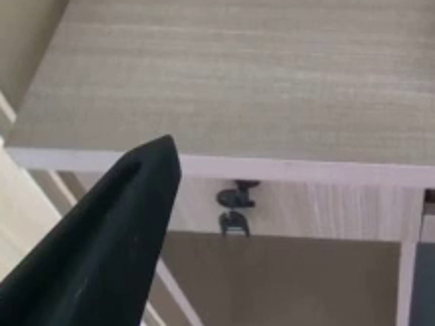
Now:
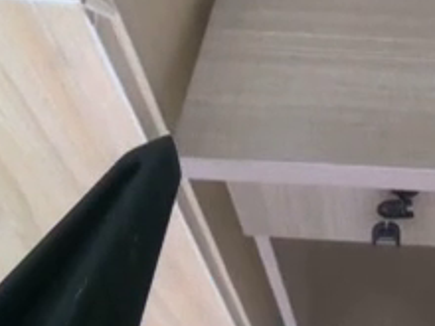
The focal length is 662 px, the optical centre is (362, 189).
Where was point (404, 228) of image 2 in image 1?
[250, 218]
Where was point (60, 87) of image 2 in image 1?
out of view
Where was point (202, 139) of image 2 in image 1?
[38, 130]
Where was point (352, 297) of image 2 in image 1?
[273, 292]
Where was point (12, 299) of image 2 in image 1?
on the gripper
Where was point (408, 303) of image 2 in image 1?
[327, 298]
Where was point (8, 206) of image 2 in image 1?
out of view
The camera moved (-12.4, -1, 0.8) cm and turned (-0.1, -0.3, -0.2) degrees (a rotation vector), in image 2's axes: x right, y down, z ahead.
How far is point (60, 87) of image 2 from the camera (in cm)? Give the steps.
Match in image 1: out of view, so can't triangulate
Estimated depth ≈ 50.0 cm
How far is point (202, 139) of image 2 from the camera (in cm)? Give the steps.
Match in image 1: (38, 130)
Lens distortion: small
Corrected for the turn = (38, 130) rotated by (0.1, 0.3, 0.2) degrees = (42, 128)
Disparity in x = 42 - 202 = -160 px
Pixels from centre = 42 - 362 = -320 px
Depth = (focal length · move right - pixels from centre · move ahead) / disparity = (662 · (-12.4) - (-320) · 0.8) / (-160) = (-8208.8 - (-256)) / (-160) = -7952.8 / (-160) = 49.7 cm
